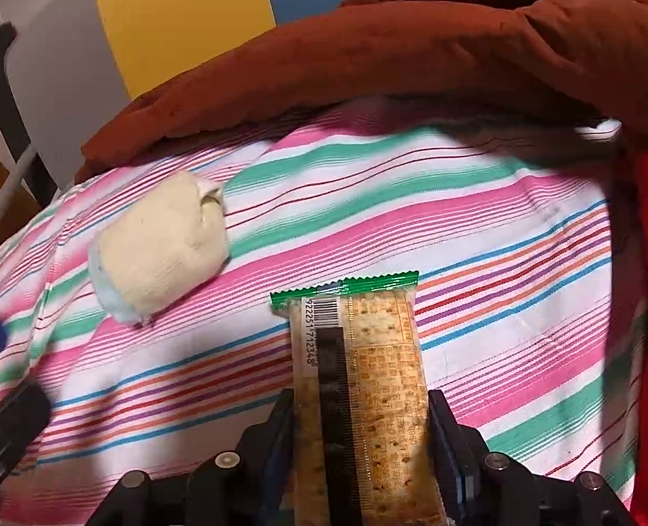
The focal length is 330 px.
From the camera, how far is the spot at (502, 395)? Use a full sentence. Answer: Seen from the camera, the spot at (502, 395) lies at a depth of 10.7 centimetres.
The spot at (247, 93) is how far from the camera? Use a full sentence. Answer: From the viewpoint of this photo, the spot at (247, 93) is 17.1 centimetres away.
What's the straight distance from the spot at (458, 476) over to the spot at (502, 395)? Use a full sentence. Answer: A string stretched from the spot at (458, 476) to the spot at (502, 395) would measure 5.8 centimetres.
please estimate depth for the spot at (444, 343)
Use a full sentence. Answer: The depth of the spot at (444, 343) is 12.4 centimetres.
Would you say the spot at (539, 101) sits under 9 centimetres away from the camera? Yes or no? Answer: no
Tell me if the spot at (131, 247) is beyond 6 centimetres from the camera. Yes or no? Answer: yes
